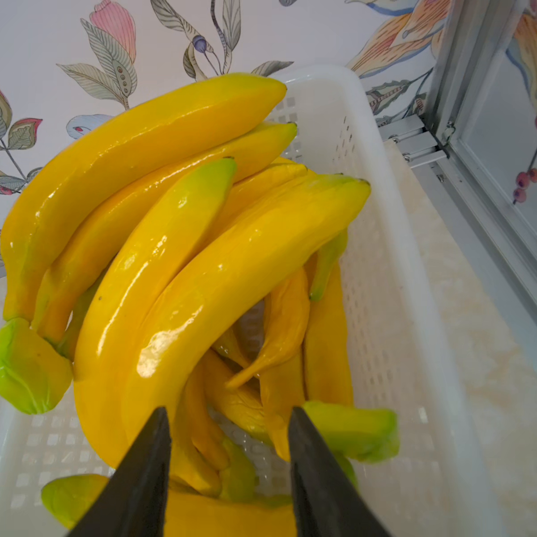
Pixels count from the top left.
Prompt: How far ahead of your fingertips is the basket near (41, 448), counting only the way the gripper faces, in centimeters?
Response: 6.3 centimeters

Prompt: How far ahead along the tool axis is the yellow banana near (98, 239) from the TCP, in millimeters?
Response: 106 millimeters

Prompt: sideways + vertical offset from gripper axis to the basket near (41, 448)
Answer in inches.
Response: Left 5.1 inches, down 4.3 inches

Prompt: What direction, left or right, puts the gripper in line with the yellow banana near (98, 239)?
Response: Left

